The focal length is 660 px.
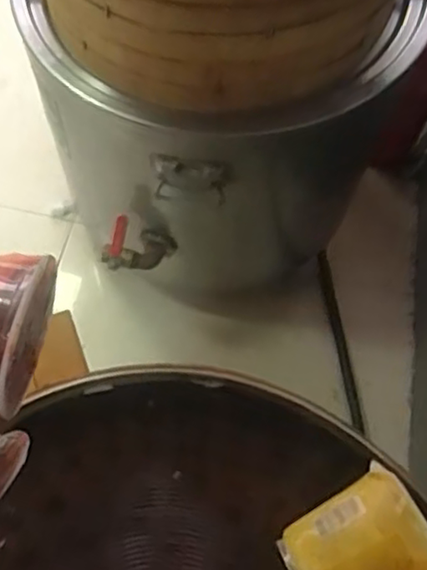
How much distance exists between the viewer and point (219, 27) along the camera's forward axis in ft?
2.27

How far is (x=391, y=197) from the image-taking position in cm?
156.7

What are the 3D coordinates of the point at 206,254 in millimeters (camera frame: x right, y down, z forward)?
(-14, -58, 1135)

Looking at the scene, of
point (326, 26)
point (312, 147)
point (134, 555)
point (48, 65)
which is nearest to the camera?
point (134, 555)

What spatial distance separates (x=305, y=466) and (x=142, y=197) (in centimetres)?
59.2

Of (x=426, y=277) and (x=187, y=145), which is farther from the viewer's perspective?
(x=426, y=277)

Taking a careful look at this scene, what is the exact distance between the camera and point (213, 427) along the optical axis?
0.57 m

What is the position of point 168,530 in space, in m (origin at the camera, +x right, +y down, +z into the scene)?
(-0.039, 0.190, 0.555)

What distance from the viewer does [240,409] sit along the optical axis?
22.37 inches

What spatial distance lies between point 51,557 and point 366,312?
1.04 meters

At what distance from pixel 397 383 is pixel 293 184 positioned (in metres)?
0.44

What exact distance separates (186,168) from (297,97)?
0.17 meters

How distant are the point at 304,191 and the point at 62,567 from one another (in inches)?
39.16

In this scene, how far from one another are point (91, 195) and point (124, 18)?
0.50m

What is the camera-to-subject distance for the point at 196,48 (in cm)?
72.5

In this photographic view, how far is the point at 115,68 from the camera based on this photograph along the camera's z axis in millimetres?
820

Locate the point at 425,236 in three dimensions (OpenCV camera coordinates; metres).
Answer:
(0.456, -0.117, 1.483)

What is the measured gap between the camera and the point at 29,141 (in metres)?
1.61

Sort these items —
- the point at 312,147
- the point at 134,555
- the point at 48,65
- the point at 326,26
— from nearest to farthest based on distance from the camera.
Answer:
the point at 134,555 → the point at 326,26 → the point at 48,65 → the point at 312,147

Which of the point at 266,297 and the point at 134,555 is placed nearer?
the point at 134,555

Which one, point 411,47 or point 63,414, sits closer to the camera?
point 63,414

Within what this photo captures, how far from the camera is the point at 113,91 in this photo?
0.82 meters

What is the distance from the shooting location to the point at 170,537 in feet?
1.81
